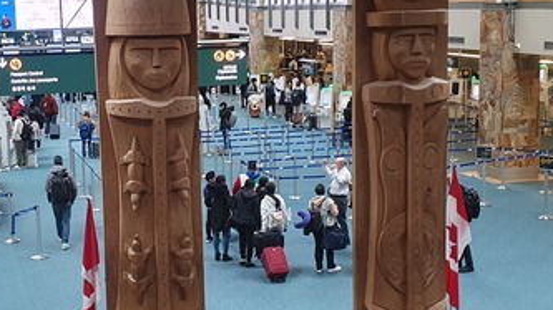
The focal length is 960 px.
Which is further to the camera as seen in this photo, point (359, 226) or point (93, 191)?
point (93, 191)

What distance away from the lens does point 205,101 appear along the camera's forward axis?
31294 mm

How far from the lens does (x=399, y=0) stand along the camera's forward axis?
10370mm

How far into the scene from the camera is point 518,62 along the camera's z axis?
22062mm

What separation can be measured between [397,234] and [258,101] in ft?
75.4

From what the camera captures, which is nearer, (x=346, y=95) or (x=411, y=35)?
(x=411, y=35)

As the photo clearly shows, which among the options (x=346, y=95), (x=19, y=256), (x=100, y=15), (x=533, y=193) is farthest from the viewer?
(x=346, y=95)

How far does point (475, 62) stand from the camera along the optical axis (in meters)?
37.1

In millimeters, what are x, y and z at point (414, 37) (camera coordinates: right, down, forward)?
(1439, -1244, 10377)

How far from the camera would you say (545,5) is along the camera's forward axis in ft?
68.2

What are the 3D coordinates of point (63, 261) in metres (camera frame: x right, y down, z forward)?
(-3.43, 1.72, 15.31)

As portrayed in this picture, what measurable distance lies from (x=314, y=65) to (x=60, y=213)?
26.3 m

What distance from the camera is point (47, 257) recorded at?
609 inches

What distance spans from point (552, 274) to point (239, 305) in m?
4.69

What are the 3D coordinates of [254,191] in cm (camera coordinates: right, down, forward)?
(-34, 57, 1501)

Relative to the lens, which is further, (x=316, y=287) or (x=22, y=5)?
(x=22, y=5)

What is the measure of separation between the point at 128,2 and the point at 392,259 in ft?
12.9

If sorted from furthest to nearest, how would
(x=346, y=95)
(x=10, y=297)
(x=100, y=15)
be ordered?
(x=346, y=95) → (x=10, y=297) → (x=100, y=15)

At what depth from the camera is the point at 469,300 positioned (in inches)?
519

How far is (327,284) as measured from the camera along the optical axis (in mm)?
14052

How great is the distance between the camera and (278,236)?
14.3 meters

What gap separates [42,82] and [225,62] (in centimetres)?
417

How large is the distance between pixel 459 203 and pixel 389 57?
201cm
